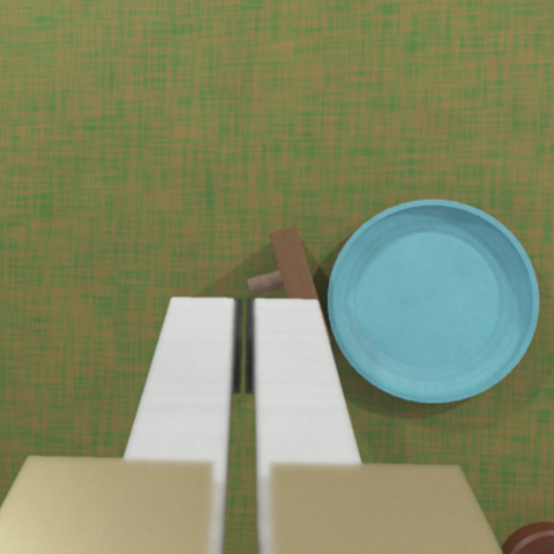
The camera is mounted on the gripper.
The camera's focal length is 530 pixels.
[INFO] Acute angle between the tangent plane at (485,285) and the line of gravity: 90°
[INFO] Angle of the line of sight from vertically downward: 3°
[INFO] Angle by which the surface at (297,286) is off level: 0°
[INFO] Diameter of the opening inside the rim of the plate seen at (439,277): 0.18 m
